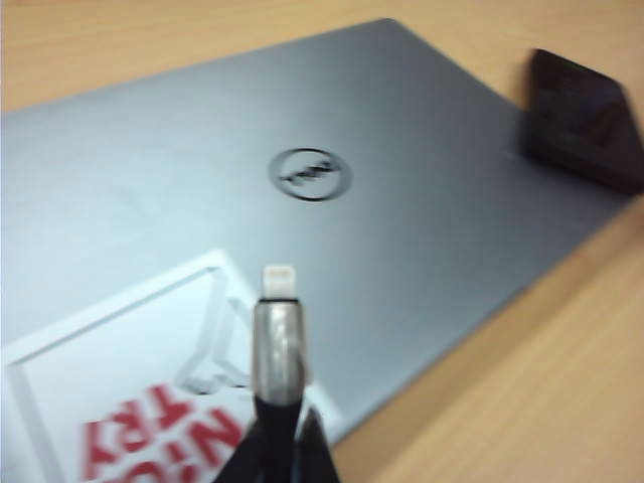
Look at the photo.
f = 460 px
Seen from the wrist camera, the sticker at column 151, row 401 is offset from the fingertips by 5.3 cm to the left.
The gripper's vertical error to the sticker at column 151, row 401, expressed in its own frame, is 4.6 cm down.
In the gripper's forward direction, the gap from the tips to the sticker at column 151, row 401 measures 4.7 cm.
